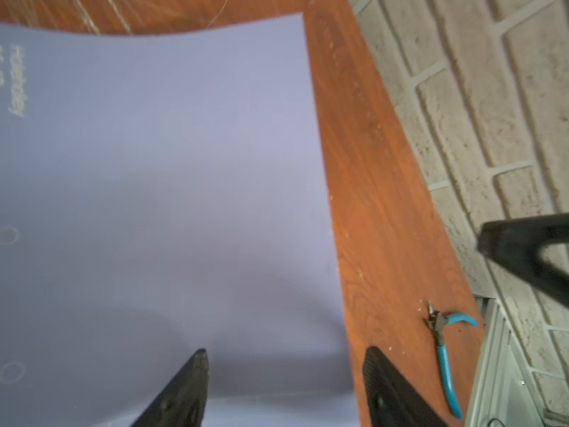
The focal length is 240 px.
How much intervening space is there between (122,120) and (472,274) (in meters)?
0.51

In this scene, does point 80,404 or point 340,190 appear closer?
point 80,404

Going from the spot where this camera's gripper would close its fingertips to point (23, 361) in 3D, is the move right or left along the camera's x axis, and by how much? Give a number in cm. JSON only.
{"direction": "left", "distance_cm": 10.7}

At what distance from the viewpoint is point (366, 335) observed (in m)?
0.21

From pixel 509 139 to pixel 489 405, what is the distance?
334 mm

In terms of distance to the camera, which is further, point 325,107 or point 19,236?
point 325,107

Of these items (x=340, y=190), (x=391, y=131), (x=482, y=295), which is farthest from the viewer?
(x=482, y=295)

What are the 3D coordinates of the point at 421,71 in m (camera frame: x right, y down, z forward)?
(0.181, -0.174, 0.312)

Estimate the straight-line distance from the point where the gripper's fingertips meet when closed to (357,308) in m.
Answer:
0.13

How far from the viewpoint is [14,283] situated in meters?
0.10

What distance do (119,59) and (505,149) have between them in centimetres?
40.0

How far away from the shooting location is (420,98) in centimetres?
32.7

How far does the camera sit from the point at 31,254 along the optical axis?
4.00 inches

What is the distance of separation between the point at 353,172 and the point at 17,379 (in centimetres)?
24.5

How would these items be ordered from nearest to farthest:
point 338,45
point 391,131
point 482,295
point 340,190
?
1. point 340,190
2. point 338,45
3. point 391,131
4. point 482,295

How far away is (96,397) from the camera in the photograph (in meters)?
0.11

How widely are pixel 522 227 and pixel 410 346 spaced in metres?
0.19

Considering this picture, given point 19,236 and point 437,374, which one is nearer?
point 19,236

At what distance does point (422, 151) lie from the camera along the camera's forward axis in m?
0.36

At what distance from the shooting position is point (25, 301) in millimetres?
99

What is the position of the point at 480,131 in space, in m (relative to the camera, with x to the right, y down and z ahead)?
(0.252, -0.098, 0.301)

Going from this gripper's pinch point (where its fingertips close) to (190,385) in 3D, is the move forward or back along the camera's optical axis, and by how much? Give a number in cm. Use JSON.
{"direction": "back", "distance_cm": 2.0}

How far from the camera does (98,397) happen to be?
4.21 inches

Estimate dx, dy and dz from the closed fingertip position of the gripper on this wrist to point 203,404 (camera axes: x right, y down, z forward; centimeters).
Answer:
(-3.1, 1.2, -1.0)

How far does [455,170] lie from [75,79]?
41.5cm

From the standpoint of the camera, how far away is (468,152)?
0.32 m

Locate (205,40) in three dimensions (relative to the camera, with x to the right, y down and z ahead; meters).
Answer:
(-0.051, -0.104, 0.157)
